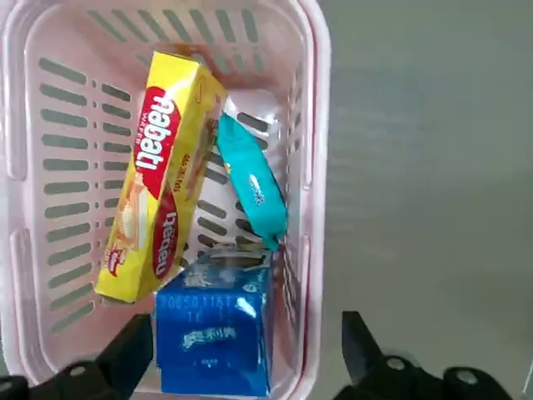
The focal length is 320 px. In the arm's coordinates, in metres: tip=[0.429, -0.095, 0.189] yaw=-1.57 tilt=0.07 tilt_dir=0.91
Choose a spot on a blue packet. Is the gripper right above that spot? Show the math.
Blue packet: pixel (215, 308)
Going straight down, the gripper lands at: (252, 303)
Offset right in the image ≈ -0.019 m
Offset up in the image ≈ -0.002 m
Image right, in the arm's axes = (cos(yaw), sin(yaw)) = (cos(-1.57), sin(-1.57)) = (0.001, -1.000)
Image up, in the arm's axes = (-sin(yaw), cos(yaw)) = (1.000, 0.001)
Move = offset right × image right + offset up × image up = -0.019 × (0.001, -1.000) + (-0.002) × (1.000, 0.001) = (-0.002, 0.019) m
Target = tip + move = (0.429, -0.095) + (-0.002, 0.019) = (0.427, -0.076) m
Distance to move = √((-0.002)² + 0.019²) = 0.019 m
Lined up (within 0.02 m)? 0.019 < 0.02, so yes
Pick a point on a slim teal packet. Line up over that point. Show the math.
Slim teal packet: pixel (245, 162)
Going straight down, the gripper lands at: (252, 303)
Offset right in the image ≈ -0.018 m
Offset up in the image ≈ 0.080 m
Image right, in the arm's axes = (cos(yaw), sin(yaw)) = (cos(-1.57), sin(-1.57)) = (0.001, -1.000)
Image up, in the arm's axes = (-sin(yaw), cos(yaw)) = (1.000, 0.001)
Move = offset right × image right + offset up × image up = -0.018 × (0.001, -1.000) + 0.080 × (1.000, 0.001) = (0.080, 0.018) m
Target = tip + move = (0.429, -0.095) + (0.080, 0.018) = (0.509, -0.077) m
Distance to move = √(0.080² + 0.018²) = 0.082 m
Lined up already (within 0.02 m)? 0.082 ≥ 0.02, so no
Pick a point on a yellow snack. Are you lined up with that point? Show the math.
Yellow snack: pixel (184, 97)
Going straight down, the gripper lands at: (252, 303)
Offset right in the image ≈ -0.058 m
Offset up in the image ≈ 0.126 m
Image right, in the arm's axes = (cos(yaw), sin(yaw)) = (cos(-1.57), sin(-1.57)) = (0.001, -1.000)
Image up, in the arm's axes = (-sin(yaw), cos(yaw)) = (1.000, 0.001)
Move = offset right × image right + offset up × image up = -0.058 × (0.001, -1.000) + 0.126 × (1.000, 0.001) = (0.126, 0.058) m
Target = tip + move = (0.429, -0.095) + (0.126, 0.058) = (0.555, -0.037) m
Distance to move = √(0.126² + 0.058²) = 0.139 m
Lined up (within 0.02 m)? 0.139 ≥ 0.02, so no
